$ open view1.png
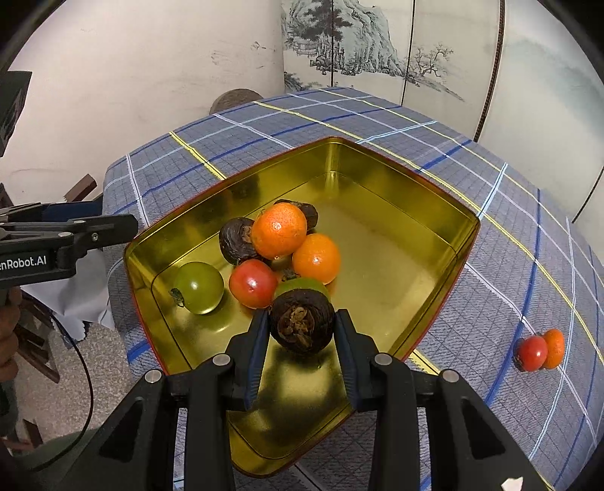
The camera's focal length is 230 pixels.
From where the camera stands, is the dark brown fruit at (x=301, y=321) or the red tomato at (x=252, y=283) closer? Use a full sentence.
Out of the dark brown fruit at (x=301, y=321) and the red tomato at (x=252, y=283), closest to the camera is the dark brown fruit.

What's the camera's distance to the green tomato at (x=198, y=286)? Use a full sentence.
The picture puts the green tomato at (x=198, y=286) at a depth of 0.140 m.

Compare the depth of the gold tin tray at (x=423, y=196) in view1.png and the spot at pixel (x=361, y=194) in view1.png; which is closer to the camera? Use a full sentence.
Between the gold tin tray at (x=423, y=196) in view1.png and the spot at pixel (x=361, y=194) in view1.png, the lens is nearest to the gold tin tray at (x=423, y=196) in view1.png.

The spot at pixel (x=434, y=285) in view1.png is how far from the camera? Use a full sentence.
The estimated depth of the spot at pixel (x=434, y=285) in view1.png from the camera is 0.170 m.

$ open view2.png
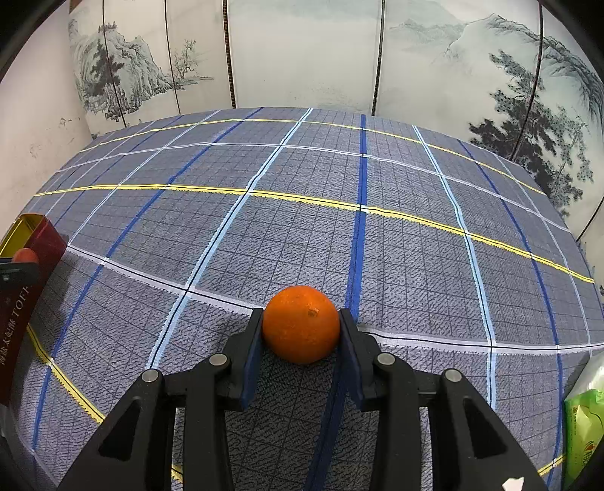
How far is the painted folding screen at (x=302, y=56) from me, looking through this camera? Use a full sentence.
The distance between the lens and the painted folding screen at (x=302, y=56) is 0.528 m.

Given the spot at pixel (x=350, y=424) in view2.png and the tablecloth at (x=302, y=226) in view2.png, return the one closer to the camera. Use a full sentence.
Between the spot at pixel (x=350, y=424) in view2.png and the tablecloth at (x=302, y=226) in view2.png, the lens is nearest to the spot at pixel (x=350, y=424) in view2.png.

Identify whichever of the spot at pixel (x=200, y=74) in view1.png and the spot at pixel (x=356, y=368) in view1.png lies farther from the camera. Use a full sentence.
Of the spot at pixel (x=200, y=74) in view1.png and the spot at pixel (x=356, y=368) in view1.png, the one with the larger depth is the spot at pixel (x=200, y=74) in view1.png.

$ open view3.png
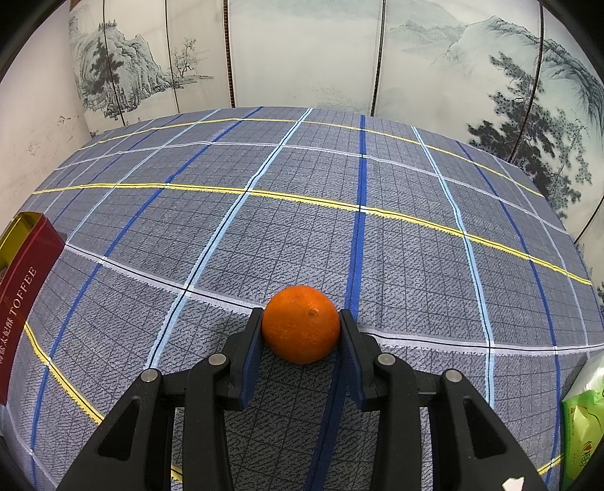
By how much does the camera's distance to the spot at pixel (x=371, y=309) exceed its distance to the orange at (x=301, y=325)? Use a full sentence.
Relative to the camera, the spot at pixel (x=371, y=309) is deeper than the orange at (x=301, y=325) by 0.035 m.

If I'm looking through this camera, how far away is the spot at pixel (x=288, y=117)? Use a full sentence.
The distance between the lens and the spot at pixel (x=288, y=117) is 0.354 m.

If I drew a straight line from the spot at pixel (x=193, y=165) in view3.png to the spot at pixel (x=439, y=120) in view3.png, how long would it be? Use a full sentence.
The vector from the spot at pixel (x=193, y=165) in view3.png to the spot at pixel (x=439, y=120) in view3.png has a length of 0.702 m.

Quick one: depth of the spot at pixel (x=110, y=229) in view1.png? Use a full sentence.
Along the camera's viewing axis, the spot at pixel (x=110, y=229) in view1.png is 0.103 m out.

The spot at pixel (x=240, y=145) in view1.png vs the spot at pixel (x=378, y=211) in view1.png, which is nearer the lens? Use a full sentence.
From the camera's viewpoint, the closer of the spot at pixel (x=240, y=145) in view1.png and the spot at pixel (x=378, y=211) in view1.png is the spot at pixel (x=378, y=211) in view1.png.

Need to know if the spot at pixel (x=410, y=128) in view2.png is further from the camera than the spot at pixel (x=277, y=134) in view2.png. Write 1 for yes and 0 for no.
1

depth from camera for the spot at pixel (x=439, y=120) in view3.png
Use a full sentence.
The camera sees the spot at pixel (x=439, y=120) in view3.png at a depth of 0.533 m.

